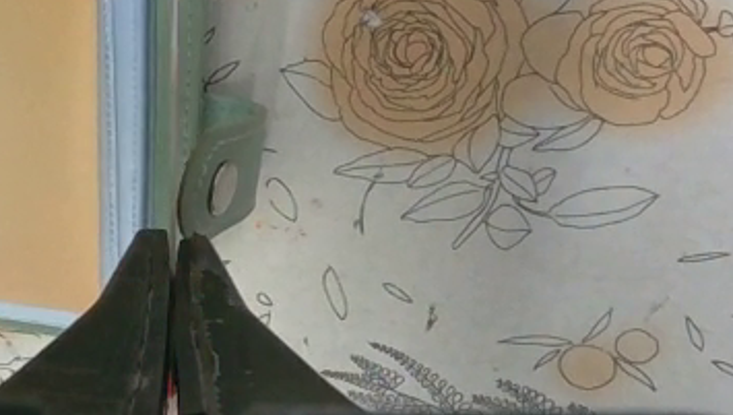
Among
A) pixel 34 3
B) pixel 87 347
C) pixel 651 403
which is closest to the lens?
pixel 87 347

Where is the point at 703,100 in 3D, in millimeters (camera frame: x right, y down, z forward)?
(63, -21, 188)

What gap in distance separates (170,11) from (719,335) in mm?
132

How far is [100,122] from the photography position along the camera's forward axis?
0.601 feet

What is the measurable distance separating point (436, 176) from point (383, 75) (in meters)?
0.024

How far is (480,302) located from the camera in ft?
0.671

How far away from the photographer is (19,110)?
0.183m

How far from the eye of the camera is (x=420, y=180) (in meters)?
0.196

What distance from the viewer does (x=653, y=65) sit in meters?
0.186

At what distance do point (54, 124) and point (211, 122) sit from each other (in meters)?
0.034

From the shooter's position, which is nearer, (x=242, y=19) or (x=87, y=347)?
(x=87, y=347)

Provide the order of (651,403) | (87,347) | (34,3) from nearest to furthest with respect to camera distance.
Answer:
(87,347)
(34,3)
(651,403)

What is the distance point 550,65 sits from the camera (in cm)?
18.7

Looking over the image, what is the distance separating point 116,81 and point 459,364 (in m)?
0.098

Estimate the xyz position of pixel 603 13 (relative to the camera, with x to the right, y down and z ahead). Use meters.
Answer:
(0.045, -0.038, 0.184)

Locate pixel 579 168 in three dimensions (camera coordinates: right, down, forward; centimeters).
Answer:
(4.2, -0.8, 19.4)

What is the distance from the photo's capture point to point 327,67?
7.44 inches

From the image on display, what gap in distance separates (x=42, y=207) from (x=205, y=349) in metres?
0.113

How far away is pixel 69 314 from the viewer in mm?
200

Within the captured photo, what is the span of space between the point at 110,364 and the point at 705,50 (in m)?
0.140

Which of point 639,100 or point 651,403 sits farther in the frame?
point 651,403

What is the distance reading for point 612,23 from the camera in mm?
184
